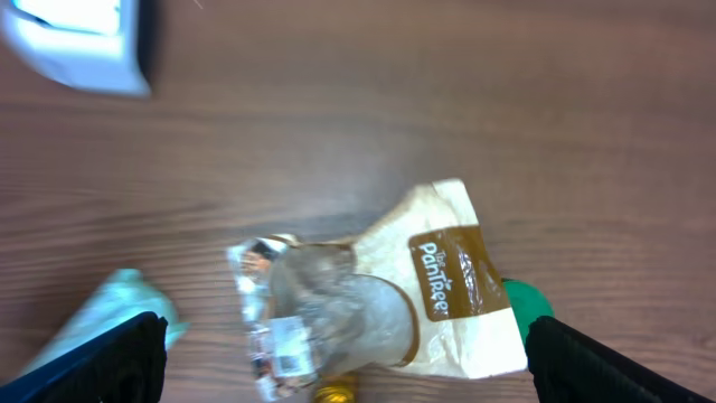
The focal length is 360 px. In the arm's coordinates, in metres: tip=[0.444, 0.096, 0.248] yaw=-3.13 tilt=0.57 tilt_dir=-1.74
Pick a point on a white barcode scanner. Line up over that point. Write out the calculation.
White barcode scanner: pixel (83, 39)
Going straight down, the gripper lands at: (327, 275)
Gap right in the image: about -0.205 m
Gap up in the image: about 0.191 m
Image right, in the arm's axes = (cos(yaw), sin(yaw)) = (cos(-3.13), sin(-3.13)) = (-1.000, -0.012)
Image up, in the arm's axes = (-sin(yaw), cos(yaw)) = (0.012, -1.000)
Move = gap right * image right + gap up * image up = -0.205 * (-1.000, -0.012) + 0.191 * (0.012, -1.000) = (0.207, -0.189) m
New position = tip + move = (0.444, 0.096) + (0.207, -0.189) = (0.651, -0.093) m
Length of the move = sqrt(0.207^2 + (-0.189)^2) = 0.280 m
Lined up before the move (within 0.02 m)? 0.280 >= 0.02, so no
